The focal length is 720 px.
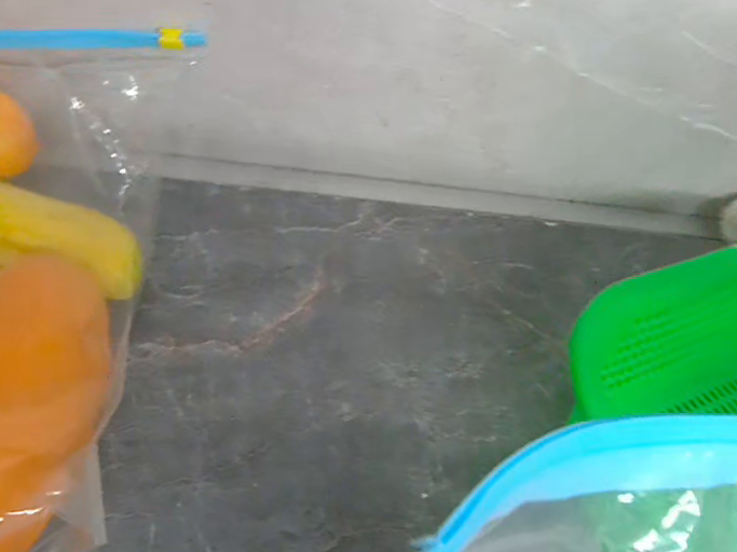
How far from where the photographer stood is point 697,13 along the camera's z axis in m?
0.454

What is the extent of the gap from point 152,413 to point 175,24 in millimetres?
211

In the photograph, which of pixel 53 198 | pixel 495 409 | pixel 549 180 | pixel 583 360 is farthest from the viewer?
pixel 549 180

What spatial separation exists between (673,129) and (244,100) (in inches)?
12.35

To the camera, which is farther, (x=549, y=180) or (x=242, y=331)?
(x=549, y=180)

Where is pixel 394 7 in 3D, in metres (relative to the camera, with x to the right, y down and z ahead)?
(0.016, -0.152, 0.429)

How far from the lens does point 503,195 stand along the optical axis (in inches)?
21.78

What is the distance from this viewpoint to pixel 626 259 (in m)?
0.539

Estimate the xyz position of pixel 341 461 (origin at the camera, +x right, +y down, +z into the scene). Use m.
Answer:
(-0.014, 0.093, 0.396)

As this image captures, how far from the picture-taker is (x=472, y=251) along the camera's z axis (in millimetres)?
503

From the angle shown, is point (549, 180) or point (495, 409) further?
point (549, 180)

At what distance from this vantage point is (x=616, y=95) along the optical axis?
50.1 cm

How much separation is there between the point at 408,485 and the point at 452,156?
23.3 centimetres

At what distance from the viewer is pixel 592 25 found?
17.79 inches

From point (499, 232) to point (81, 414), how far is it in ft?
1.044

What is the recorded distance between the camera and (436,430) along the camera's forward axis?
0.422 metres

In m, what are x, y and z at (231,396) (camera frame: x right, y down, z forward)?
(-0.075, 0.061, 0.401)

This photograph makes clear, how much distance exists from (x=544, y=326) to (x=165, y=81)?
0.939 feet

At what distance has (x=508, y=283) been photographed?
0.495 metres

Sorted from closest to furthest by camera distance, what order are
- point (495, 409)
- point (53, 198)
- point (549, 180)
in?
point (53, 198) → point (495, 409) → point (549, 180)

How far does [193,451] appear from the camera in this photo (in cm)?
37.9

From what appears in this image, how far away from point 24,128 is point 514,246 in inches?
12.67
